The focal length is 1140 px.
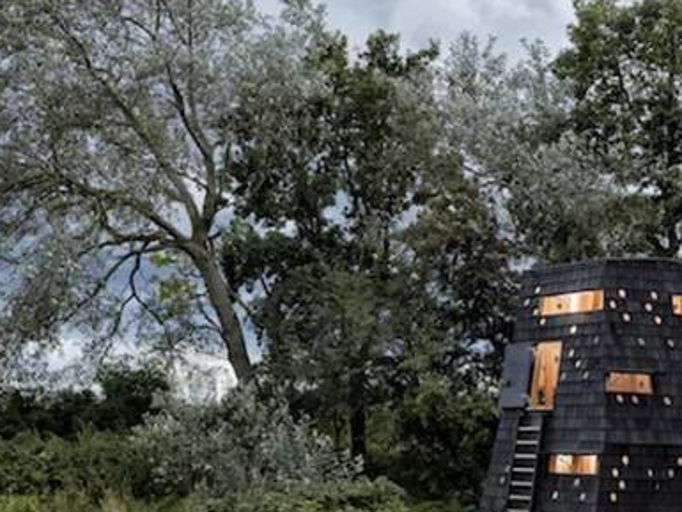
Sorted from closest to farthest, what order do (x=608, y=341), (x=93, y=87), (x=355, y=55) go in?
(x=608, y=341), (x=93, y=87), (x=355, y=55)

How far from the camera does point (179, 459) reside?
17.0 meters

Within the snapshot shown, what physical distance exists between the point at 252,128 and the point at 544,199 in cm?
609

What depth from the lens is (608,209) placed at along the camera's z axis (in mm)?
21532

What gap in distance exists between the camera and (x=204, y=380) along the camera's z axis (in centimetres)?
1981

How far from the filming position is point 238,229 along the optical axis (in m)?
24.0

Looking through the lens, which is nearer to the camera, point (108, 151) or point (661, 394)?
point (661, 394)

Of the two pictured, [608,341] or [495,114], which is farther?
[495,114]

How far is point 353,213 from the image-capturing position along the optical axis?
24.2m

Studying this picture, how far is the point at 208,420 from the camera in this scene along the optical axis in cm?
1743

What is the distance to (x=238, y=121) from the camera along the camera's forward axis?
75.5ft

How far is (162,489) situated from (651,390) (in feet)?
25.0

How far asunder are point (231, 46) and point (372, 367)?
670 cm

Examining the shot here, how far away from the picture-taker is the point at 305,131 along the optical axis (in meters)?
23.5

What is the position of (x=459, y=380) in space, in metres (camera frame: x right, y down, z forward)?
(2.22, 2.32, 21.49)

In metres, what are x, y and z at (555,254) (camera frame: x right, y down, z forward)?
(4.02, -0.04, 21.50)

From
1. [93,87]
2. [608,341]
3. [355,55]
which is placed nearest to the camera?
[608,341]

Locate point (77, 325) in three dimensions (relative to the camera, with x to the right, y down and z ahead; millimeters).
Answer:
(-4999, 1308, 21571)

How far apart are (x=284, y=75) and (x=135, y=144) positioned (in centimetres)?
317

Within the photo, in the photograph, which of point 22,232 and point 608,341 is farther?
point 22,232

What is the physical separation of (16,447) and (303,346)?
6043mm

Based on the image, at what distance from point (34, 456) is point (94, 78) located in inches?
276

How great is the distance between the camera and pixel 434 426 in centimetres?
2123
